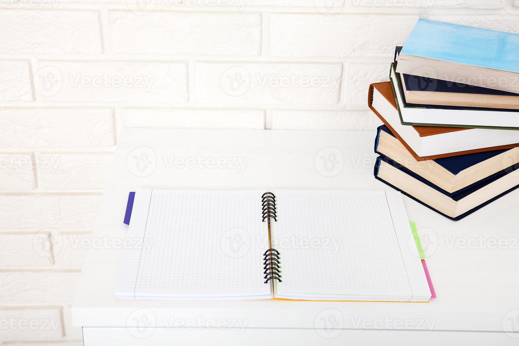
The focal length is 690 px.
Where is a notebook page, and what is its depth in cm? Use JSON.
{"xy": [345, 246], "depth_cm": 79.9}
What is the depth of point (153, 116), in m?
1.04
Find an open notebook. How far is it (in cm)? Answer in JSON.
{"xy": [271, 247], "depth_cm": 79.1}
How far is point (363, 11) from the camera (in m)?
0.97
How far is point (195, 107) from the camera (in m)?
1.04
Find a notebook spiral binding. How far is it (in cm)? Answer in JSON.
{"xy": [270, 252], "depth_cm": 77.8}
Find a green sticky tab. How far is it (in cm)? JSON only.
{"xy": [417, 239], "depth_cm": 81.5}
